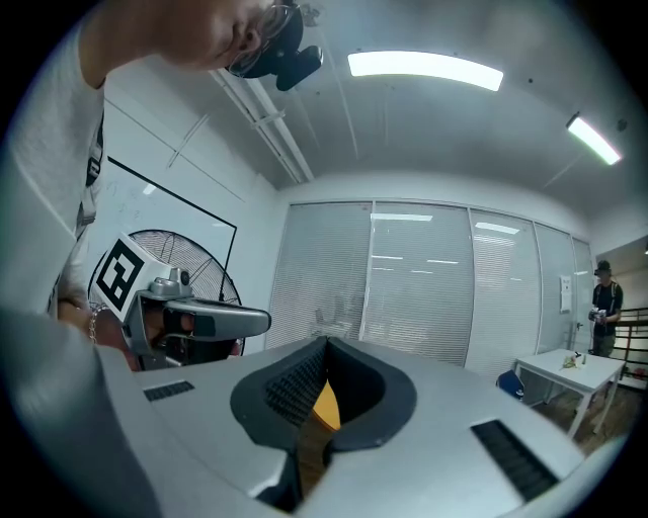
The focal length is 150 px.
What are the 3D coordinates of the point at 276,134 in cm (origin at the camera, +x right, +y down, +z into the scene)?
(-58.3, -146.7, 146.2)

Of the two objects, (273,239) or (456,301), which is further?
(273,239)

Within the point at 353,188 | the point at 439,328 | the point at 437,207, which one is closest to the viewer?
the point at 439,328

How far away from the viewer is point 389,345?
4.479ft

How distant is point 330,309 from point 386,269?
0.749 meters

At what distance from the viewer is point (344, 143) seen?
218.2cm

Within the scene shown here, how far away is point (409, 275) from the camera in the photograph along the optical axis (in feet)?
4.861

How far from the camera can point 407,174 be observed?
174.4cm

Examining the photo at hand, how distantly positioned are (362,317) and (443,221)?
1.433 metres

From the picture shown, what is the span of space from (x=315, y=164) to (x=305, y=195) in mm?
625

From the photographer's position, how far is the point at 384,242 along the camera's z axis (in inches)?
64.87

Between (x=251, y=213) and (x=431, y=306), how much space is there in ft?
7.832

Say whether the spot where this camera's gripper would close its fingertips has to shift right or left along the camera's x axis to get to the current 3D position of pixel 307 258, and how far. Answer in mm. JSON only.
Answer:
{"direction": "left", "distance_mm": 232}

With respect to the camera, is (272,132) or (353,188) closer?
(272,132)

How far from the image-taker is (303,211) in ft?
6.812

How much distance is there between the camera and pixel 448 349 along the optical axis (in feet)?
3.793

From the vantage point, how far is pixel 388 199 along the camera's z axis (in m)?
1.732

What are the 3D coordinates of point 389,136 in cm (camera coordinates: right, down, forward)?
(97.2, -189.7, 189.5)

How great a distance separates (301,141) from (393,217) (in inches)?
79.90

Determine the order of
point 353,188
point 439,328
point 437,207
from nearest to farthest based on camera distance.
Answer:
point 439,328 → point 437,207 → point 353,188

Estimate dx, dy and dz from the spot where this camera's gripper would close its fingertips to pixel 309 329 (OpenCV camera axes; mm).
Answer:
(-192, 773, 1569)

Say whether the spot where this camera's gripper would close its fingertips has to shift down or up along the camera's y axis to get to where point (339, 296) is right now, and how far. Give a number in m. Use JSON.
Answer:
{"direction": "down", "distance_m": 0.376}

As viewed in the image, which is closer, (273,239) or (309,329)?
(309,329)

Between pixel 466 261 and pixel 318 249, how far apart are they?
5.606 ft

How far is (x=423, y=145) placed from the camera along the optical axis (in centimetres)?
177.4

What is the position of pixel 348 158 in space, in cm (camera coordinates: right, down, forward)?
(34.0, -152.8, 207.5)

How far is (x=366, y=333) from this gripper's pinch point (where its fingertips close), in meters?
1.602
